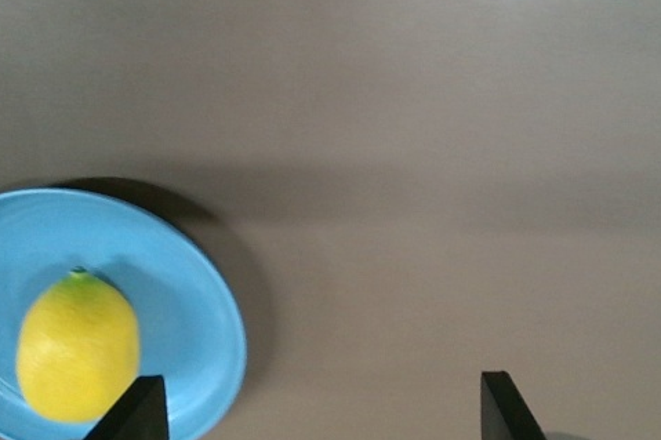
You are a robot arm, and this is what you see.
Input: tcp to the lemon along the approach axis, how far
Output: 4.6 inches.
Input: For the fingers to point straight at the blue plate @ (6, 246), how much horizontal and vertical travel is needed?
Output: Left 7.7 inches, then up 0.3 inches.
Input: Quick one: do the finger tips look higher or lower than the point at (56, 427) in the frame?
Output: Higher.
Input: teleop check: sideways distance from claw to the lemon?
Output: Left 5.4 inches.
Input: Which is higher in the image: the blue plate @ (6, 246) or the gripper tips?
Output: The blue plate @ (6, 246).
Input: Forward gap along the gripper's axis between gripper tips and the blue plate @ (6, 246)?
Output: 6.0 inches.
